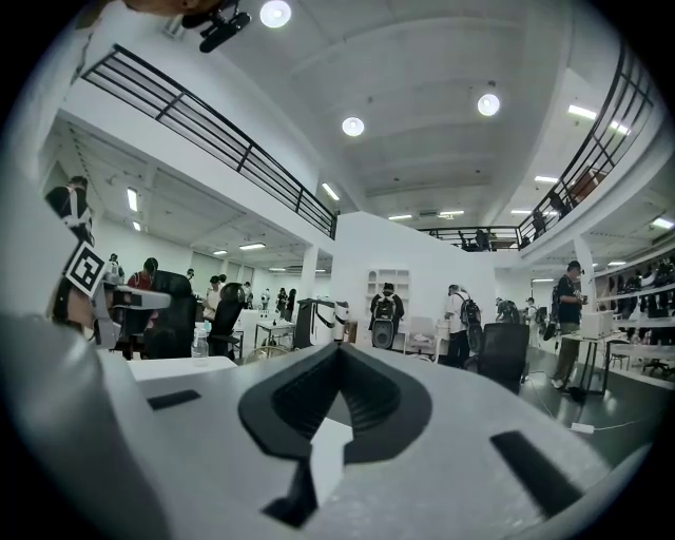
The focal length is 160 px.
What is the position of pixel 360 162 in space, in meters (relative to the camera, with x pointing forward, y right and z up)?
(5.404, 0.838, 3.830)

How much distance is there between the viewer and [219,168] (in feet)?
5.971

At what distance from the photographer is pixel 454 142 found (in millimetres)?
3520

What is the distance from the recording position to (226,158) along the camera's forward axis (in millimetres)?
2087

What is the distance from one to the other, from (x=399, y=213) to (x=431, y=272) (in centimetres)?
558.5

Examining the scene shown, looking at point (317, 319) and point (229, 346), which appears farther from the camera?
point (317, 319)

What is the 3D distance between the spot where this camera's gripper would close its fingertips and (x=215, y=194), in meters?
2.868

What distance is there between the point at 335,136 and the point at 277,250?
4.273 meters

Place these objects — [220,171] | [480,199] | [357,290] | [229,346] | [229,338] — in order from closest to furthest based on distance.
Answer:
[229,338], [229,346], [220,171], [357,290], [480,199]

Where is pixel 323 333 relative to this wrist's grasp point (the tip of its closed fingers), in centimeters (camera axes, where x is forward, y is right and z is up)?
(267.3, -26.7, -124.5)

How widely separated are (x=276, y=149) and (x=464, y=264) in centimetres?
499.3

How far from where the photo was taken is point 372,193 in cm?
696.3

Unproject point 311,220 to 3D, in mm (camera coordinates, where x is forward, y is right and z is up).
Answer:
(4217, -723, 1171)

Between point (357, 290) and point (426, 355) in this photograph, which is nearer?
point (426, 355)

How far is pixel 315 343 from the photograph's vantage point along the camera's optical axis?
2.703 m

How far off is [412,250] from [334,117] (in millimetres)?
4431

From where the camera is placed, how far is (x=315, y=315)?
2.864m

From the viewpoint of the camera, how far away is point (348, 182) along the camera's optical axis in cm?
565.1

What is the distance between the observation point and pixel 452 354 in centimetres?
235.3

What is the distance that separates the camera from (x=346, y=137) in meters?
4.396

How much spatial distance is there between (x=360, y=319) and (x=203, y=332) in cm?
335.1

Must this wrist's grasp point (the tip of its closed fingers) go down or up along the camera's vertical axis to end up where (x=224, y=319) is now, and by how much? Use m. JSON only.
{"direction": "down", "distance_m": 0.429}

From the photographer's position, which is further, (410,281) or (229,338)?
(410,281)

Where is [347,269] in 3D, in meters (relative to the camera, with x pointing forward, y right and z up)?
(4.188, 0.250, -0.152)

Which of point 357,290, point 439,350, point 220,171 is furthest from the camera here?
point 357,290

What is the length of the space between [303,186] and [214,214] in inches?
86.52

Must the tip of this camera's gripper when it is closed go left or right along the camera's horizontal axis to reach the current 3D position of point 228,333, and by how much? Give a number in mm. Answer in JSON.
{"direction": "left", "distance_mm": 1083}
